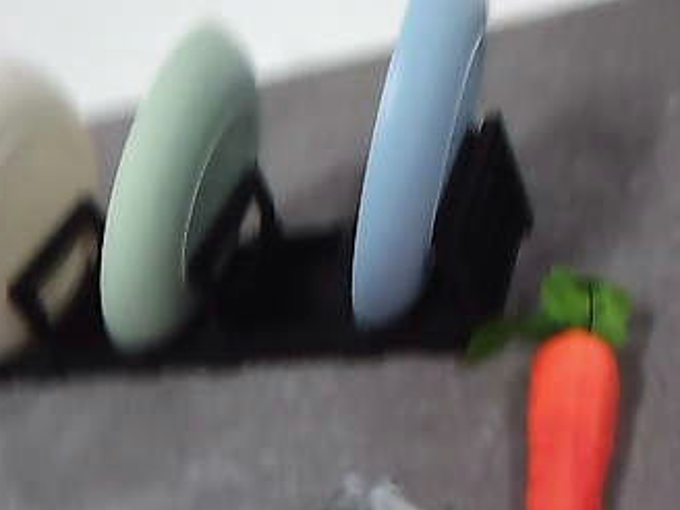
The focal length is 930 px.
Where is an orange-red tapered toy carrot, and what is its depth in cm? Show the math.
Position in the image: (573, 378)
Edges: (527, 483), (604, 484)
Span in the image = √((604 − 527)² + (484 − 483)²) = 77 px
Actual span ≈ 3.1 cm
Distance = focal length × actual span ÷ span in the image = 930 × 3.1 ÷ 77 = 37.4 cm
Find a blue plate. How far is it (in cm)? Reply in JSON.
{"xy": [430, 92], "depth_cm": 38.9}
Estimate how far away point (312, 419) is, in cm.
50.2
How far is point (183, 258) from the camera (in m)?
0.498
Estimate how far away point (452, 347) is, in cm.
49.7
